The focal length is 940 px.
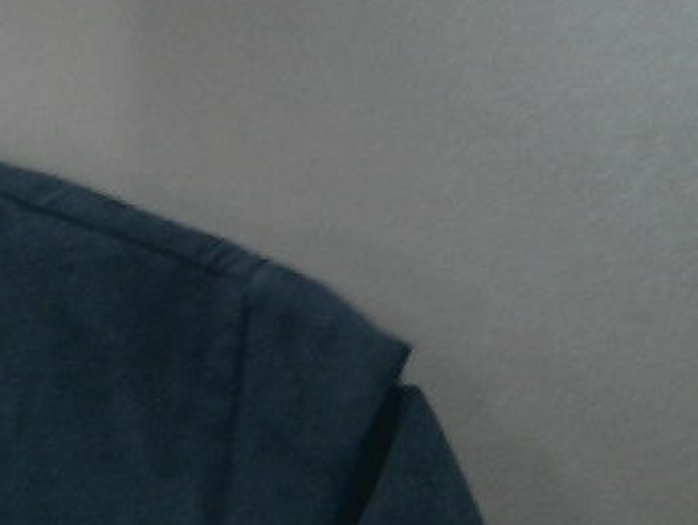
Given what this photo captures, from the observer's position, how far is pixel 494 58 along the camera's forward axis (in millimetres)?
259

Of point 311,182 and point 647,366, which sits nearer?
point 647,366

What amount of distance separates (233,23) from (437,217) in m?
0.085

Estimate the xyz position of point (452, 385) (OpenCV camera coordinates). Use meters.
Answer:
(0.026, 0.031, 0.241)

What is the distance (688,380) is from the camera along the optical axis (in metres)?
0.231

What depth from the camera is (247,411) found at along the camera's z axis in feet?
0.784

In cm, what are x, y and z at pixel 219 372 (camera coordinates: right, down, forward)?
(-3.4, 2.9, 24.3)

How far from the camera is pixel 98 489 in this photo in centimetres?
23.8

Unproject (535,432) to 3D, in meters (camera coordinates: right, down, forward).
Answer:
(0.045, 0.041, 0.235)

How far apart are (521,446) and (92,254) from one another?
4.93 inches

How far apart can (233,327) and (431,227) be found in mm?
58

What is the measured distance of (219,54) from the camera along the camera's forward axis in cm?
27.5

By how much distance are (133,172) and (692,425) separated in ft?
0.531

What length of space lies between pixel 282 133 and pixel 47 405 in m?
0.100

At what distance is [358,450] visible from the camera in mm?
229

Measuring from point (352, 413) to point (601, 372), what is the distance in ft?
0.199

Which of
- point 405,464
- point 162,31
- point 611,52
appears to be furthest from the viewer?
point 162,31

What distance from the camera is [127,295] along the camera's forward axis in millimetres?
255

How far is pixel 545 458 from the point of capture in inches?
9.17

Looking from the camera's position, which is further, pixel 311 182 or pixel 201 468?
pixel 311 182

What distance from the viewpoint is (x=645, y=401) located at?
0.232 meters

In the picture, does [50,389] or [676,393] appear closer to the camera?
[676,393]

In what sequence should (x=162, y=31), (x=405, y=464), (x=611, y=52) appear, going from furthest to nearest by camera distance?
(x=162, y=31)
(x=611, y=52)
(x=405, y=464)
